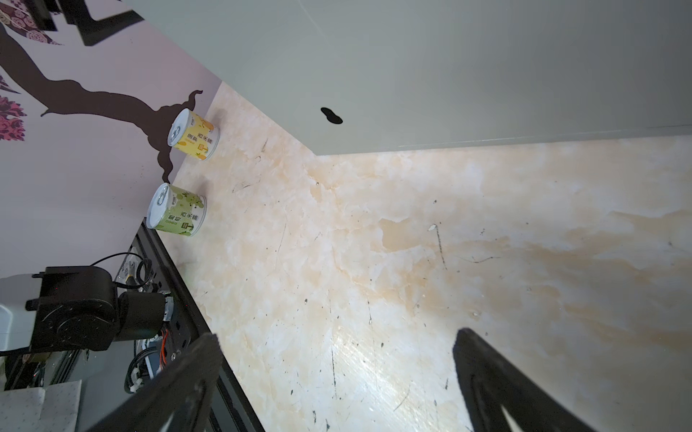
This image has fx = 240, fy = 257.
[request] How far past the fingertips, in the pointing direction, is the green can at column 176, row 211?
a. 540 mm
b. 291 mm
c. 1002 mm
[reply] b
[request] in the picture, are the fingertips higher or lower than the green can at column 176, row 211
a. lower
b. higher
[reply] a
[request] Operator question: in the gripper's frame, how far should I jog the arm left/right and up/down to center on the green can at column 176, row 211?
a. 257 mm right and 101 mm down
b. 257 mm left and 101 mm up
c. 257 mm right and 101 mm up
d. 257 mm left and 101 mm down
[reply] d
